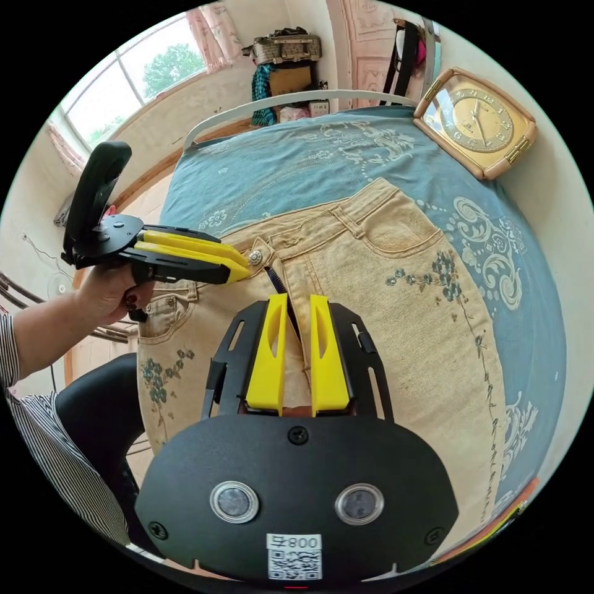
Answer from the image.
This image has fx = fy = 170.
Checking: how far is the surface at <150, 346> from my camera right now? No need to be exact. 202 mm.
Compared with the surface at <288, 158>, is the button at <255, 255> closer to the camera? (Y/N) Y.
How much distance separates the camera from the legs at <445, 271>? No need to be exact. 186 mm.
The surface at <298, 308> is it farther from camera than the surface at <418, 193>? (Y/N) N.
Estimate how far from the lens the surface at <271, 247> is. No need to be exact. 237 mm.
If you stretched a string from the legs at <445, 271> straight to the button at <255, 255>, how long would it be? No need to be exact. 267 mm.
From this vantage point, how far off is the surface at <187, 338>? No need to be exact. 201 mm.
